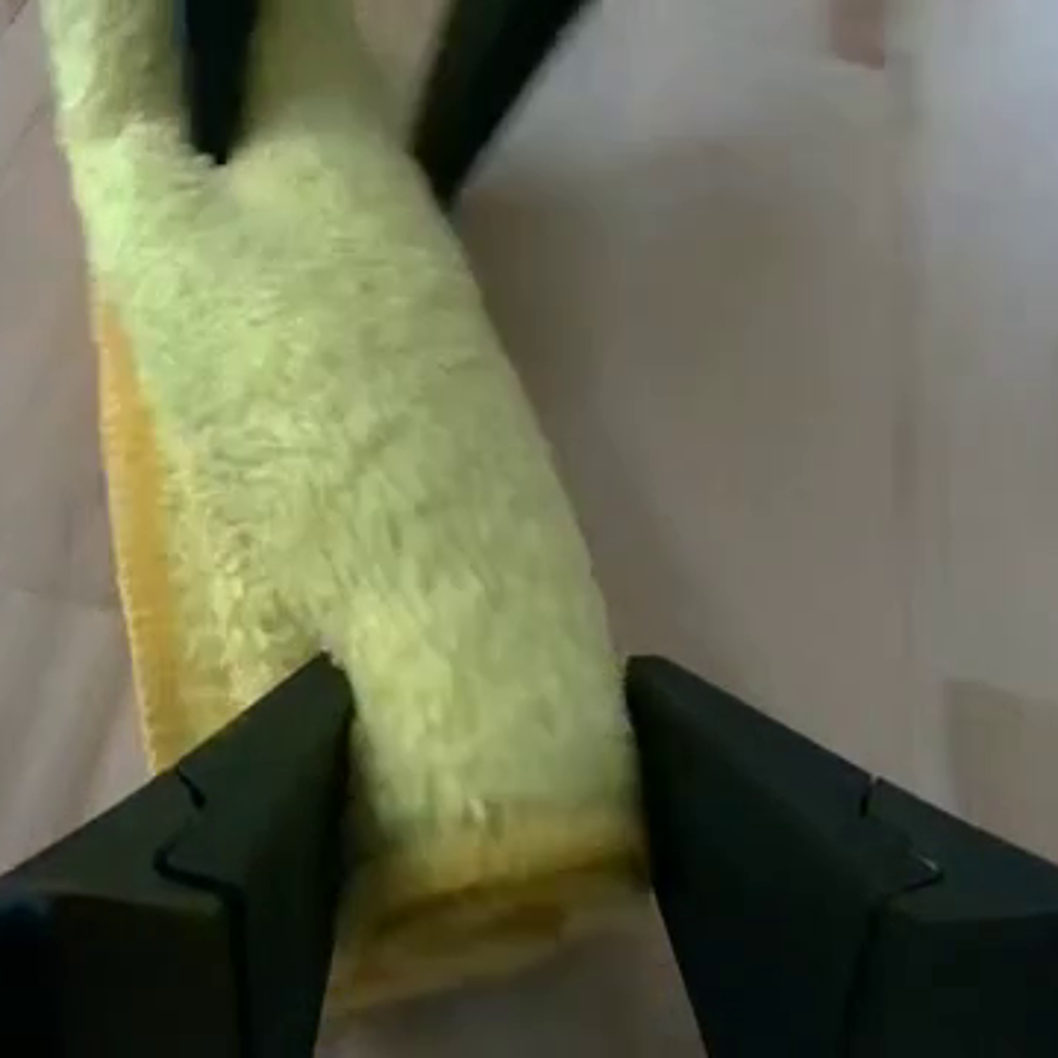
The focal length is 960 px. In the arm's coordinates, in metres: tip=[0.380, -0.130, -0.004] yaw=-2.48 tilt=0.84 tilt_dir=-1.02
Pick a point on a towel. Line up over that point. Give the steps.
Towel: at (339, 504)
Going straight down, the gripper lands at: (510, 704)
Gap right in the picture ≈ -0.020 m
Gap up in the picture ≈ 0.018 m
Picture right, in the arm's axes = (cos(yaw), sin(yaw)) = (cos(-2.48), sin(-2.48)) = (-0.789, -0.614)
Picture up, in the arm's axes = (-sin(yaw), cos(yaw)) = (0.614, -0.789)
Move = gap right · picture right + gap up · picture up = -0.020 · (-0.789, -0.614) + 0.018 · (0.614, -0.789) = (0.027, -0.002) m
Goal = tip + move = (0.380, -0.130) + (0.027, -0.002) = (0.407, -0.132) m
Distance to move = √(0.027² + (-0.002)²) = 0.027 m
Lined up before the move (within 0.02 m)? 0.027 ≥ 0.02, so no
